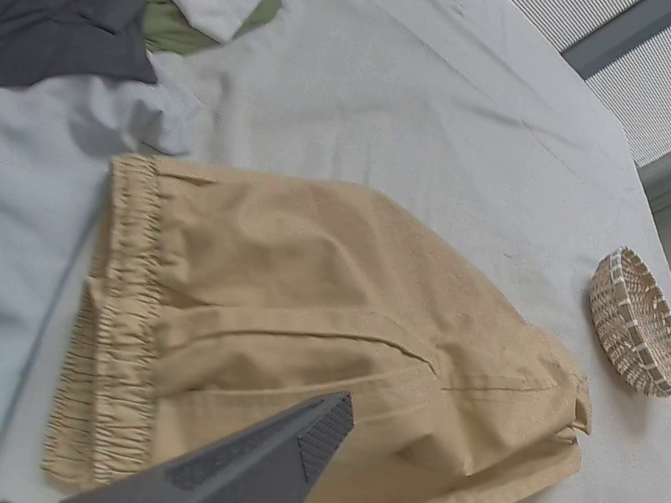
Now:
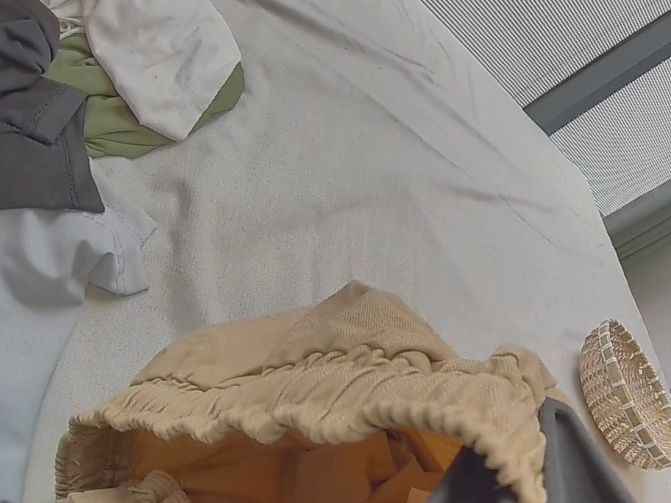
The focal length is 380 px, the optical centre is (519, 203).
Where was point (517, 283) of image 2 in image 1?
[533, 201]
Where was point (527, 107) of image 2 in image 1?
[564, 50]
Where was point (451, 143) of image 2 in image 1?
[477, 69]
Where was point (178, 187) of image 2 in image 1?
[221, 78]
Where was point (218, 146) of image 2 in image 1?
[257, 49]
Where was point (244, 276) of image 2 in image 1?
[271, 151]
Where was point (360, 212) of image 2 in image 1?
[381, 115]
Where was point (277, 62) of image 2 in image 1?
out of view
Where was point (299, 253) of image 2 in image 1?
[322, 140]
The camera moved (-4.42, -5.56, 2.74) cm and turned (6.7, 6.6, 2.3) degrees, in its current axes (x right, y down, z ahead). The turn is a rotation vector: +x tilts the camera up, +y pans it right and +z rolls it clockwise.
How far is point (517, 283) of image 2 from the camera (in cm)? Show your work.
Match in image 1: (533, 201)
Lens distortion: small
Corrected for the turn = (533, 201) rotated by (-6.7, -6.6, -2.3) degrees = (490, 246)
Disparity in y = 246 - 283 = -37 px
Pixels from centre = 246 - 203 = 43 px
Depth = (focal length * move down - pixels from centre * move ahead) / disparity = (380 * (-5.56) - 43 * 2.74) / (-37) = (-2112.8 - 117.82) / (-37) = -2230.62 / (-37) = 60.3 cm
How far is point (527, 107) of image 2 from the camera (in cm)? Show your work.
Match in image 1: (564, 50)
Lens distortion: too large to triangulate
Estimated depth: about 154.5 cm
